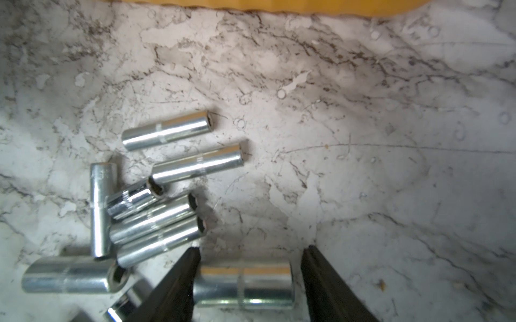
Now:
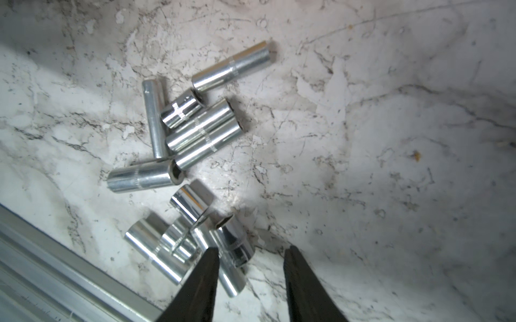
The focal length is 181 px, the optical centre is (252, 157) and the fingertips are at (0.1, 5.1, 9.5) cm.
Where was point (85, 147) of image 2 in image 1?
[6, 218]
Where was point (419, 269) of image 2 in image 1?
out of view
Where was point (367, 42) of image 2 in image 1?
[341, 164]
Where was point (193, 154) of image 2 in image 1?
[140, 252]
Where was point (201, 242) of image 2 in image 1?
out of view
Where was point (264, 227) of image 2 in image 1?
out of view
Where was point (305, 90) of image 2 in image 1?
[277, 199]
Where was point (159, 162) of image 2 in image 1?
[98, 260]
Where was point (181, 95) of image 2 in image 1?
[138, 181]
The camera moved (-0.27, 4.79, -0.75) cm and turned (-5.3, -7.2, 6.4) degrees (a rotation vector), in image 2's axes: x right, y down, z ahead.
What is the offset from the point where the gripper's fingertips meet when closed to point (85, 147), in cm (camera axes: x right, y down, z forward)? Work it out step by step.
Same point in image 1: (6, 218)
Lens distortion: small
With the camera's turn undone = (6, 218) rotated by (5.3, 7.2, -6.4) degrees = (73, 214)
Shift in y = 214 - 147 = 67 px
Pixels from centre = 214 - 157 = 57 px
Depth = (focal length * move down - pixels from centre * move ahead) / shift = (181 * 4.79 - 57 * (-0.75)) / 67 = (866.99 - (-42.75)) / 67 = 909.74 / 67 = 13.6 cm
Right of the camera = (x - centre x) * depth / focal length = (85 - 252) * 13.6 / 181 = -12.5 cm
Down from the camera = (y - centre y) * depth / focal length = (147 - 157) * 13.6 / 181 = -0.8 cm
Offset = (right, down, depth) - fingertips = (-12.5, -0.8, 13.6) - (0.1, 5.1, 9.5) = (-12.6, -5.9, 4.1) cm
Between the fingers? no
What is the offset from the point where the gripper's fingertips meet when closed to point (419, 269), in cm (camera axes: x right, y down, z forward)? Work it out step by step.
Same point in image 1: out of view, so can't triangulate
Depth ~ 10.6 cm
Right of the camera ~ 9.9 cm
Down from the camera ~ 6.2 cm
Offset = (right, down, depth) - fingertips = (9.9, 6.2, 10.6) - (0.1, 5.1, 9.5) = (9.8, 1.1, 1.1) cm
Between the fingers? no
